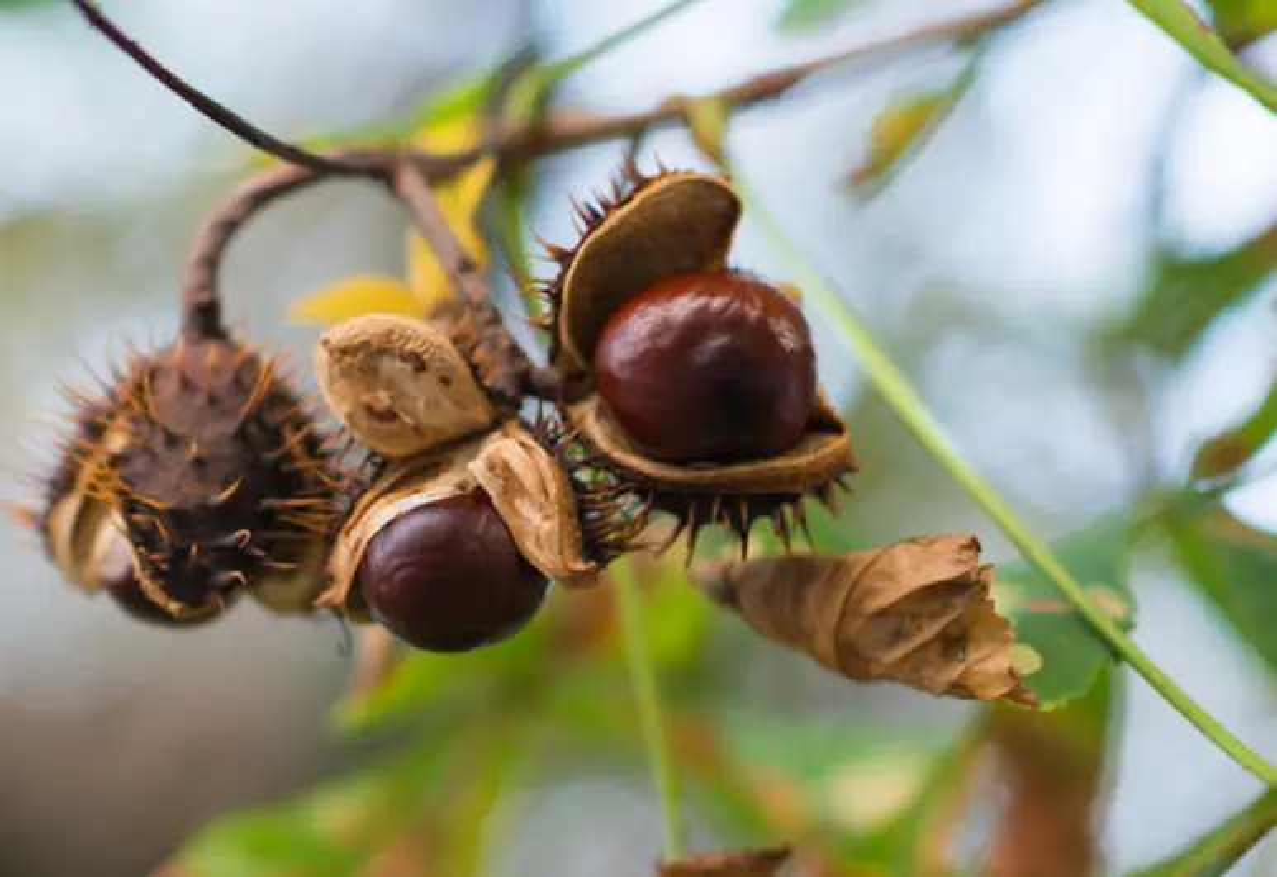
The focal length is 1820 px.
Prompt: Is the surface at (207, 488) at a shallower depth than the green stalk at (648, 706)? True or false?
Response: true

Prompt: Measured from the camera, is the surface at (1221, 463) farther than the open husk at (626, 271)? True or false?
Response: true

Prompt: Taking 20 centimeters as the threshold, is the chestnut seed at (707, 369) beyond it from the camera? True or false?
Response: true

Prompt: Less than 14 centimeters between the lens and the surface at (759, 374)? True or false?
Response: false

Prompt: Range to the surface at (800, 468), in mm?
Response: about 253 millimeters

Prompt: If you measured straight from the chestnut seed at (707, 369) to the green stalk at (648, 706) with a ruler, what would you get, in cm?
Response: about 8.1 centimeters

